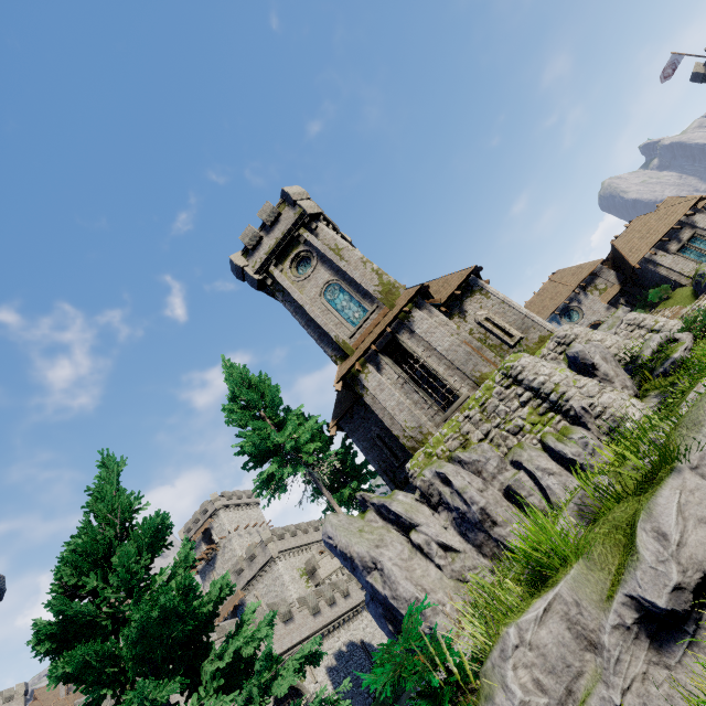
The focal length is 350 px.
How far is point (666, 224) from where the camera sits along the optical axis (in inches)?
1151

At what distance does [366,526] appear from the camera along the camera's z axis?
48.9 ft

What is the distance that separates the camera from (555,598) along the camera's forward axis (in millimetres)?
3793

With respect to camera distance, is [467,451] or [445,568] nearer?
[445,568]

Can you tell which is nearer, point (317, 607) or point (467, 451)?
point (467, 451)

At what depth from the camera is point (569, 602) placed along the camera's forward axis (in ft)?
12.3

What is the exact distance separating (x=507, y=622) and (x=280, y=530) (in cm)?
5601

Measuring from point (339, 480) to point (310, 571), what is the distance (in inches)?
1383

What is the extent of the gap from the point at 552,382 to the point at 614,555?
424 inches

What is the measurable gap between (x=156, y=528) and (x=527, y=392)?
44.0ft

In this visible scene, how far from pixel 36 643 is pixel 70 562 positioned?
1.47 meters

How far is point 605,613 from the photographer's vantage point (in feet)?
11.6

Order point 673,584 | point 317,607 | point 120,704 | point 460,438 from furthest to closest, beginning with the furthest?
point 317,607 → point 460,438 → point 120,704 → point 673,584

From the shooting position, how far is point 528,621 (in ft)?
12.1

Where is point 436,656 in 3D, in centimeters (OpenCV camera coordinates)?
(95, 346, 402)

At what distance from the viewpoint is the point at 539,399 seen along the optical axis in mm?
13727

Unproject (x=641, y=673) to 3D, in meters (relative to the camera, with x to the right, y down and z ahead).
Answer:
(2.68, 2.98, 3.28)

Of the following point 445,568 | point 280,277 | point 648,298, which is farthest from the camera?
point 648,298

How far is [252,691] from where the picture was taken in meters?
6.09

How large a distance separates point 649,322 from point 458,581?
19.2 m

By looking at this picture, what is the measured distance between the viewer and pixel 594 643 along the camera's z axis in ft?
11.4

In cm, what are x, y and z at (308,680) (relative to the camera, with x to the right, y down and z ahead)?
(-385, 2820, 3044)

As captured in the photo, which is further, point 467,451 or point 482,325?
point 482,325
